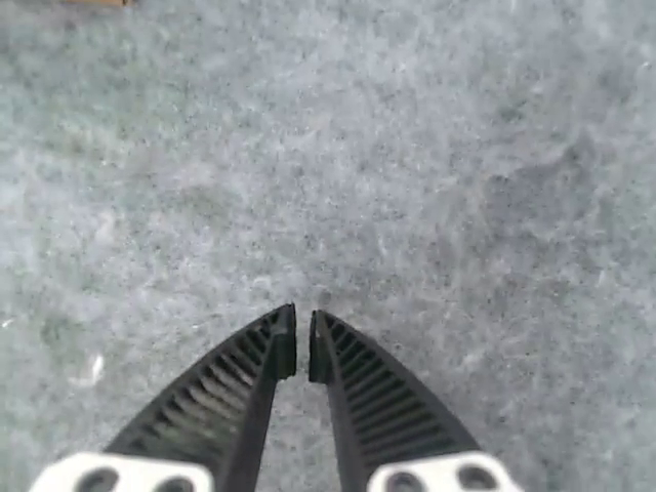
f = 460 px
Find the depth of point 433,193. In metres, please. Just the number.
0.147

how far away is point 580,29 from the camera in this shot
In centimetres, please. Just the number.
15.4

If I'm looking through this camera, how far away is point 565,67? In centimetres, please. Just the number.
15.2

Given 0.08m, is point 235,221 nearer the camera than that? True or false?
false

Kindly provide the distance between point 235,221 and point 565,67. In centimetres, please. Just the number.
11.9

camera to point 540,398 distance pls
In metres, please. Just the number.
0.141

